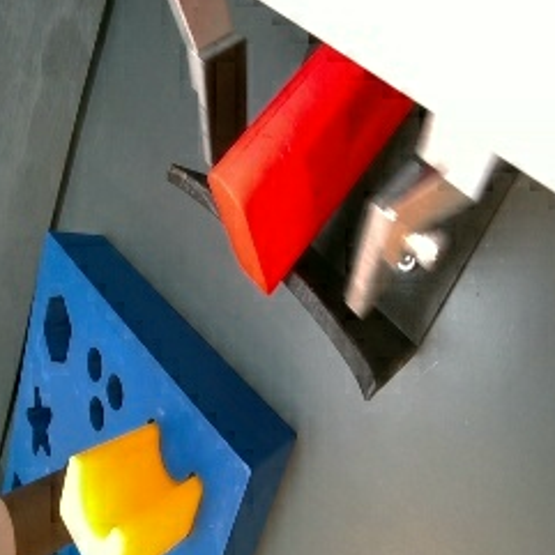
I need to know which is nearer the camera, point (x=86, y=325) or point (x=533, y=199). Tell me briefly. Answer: Point (x=533, y=199), I think.
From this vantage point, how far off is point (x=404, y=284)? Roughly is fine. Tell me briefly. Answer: Roughly 18 centimetres from the viewpoint.
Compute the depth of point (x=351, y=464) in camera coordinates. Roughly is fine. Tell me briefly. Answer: Roughly 20 centimetres from the viewpoint.
